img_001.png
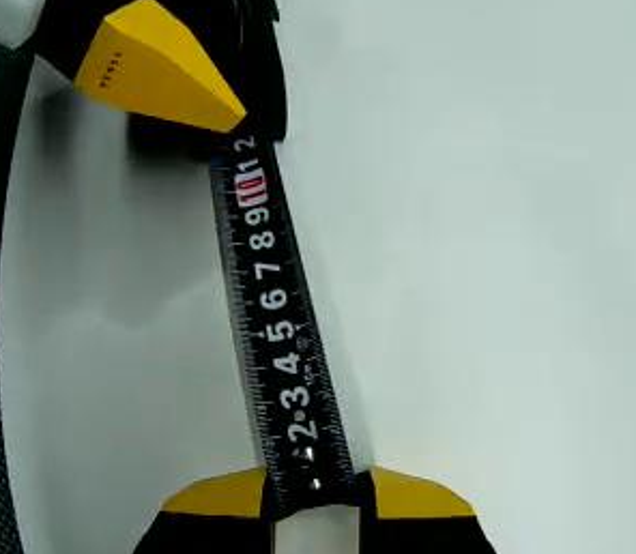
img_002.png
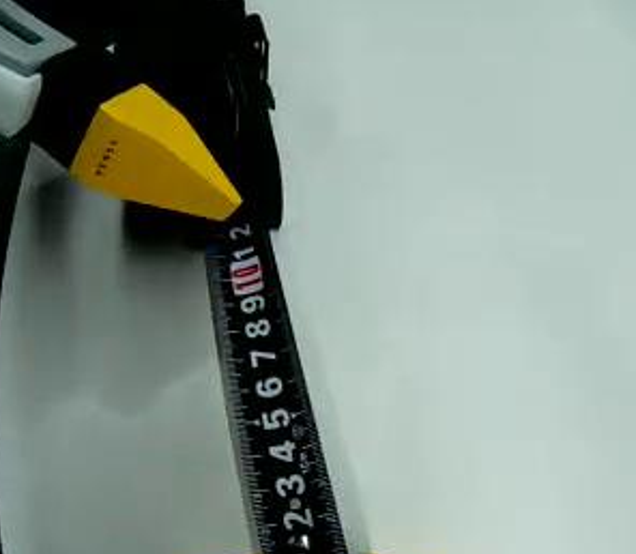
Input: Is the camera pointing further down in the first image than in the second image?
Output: yes
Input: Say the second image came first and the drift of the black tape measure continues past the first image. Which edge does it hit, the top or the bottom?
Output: the top
